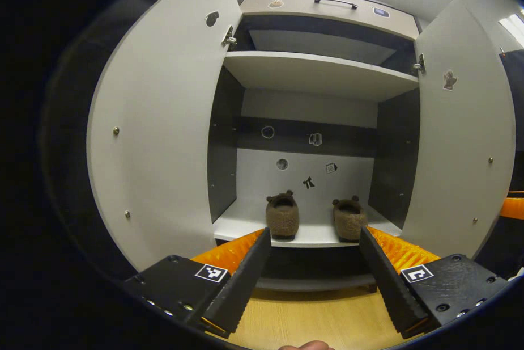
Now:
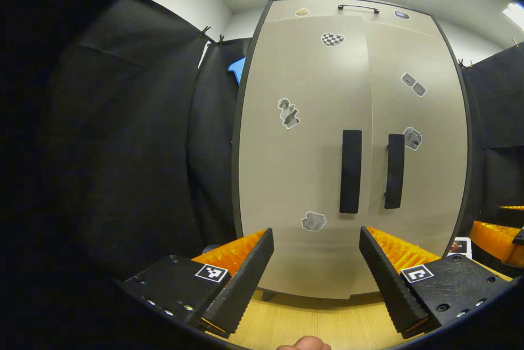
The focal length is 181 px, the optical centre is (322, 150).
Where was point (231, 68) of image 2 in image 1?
hidden
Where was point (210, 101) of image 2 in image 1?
hidden
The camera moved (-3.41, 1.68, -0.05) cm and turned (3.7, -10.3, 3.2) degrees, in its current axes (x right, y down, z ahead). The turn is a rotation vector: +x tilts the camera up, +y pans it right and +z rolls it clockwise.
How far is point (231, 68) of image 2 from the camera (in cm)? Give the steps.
Same point in image 1: hidden, so can't triangulate
Depth ≈ 92.1 cm
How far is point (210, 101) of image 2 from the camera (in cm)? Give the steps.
Same point in image 1: hidden, so can't triangulate
Depth ≈ 84.1 cm
